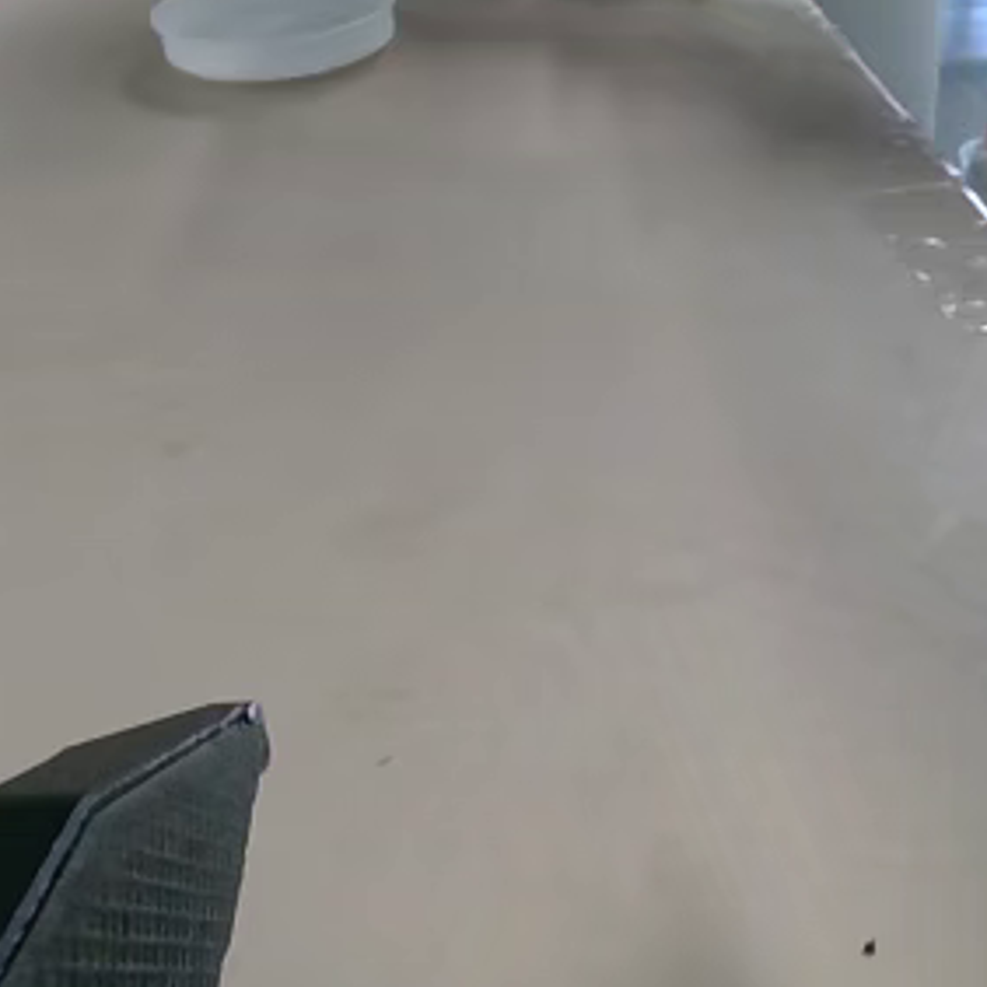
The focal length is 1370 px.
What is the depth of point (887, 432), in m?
0.25
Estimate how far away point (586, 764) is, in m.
0.19
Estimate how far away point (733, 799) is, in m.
0.18
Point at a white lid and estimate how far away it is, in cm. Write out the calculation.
Pixel: (253, 29)
Endpoints: (155, 26), (393, 26)
Size in the image = 393 - 155 = 238 px
Real size: about 7.0 cm
Depth = focal length * real size / size in the image = 1370 * 7.0 / 238 = 40.3 cm
